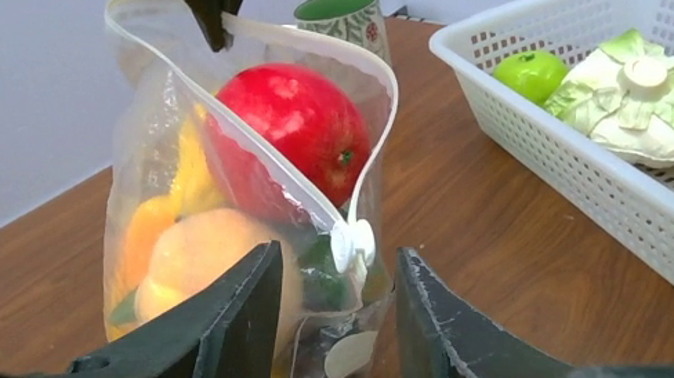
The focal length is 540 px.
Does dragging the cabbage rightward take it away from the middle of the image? yes
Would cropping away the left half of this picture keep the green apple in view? yes
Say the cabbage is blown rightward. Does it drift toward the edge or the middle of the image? the edge
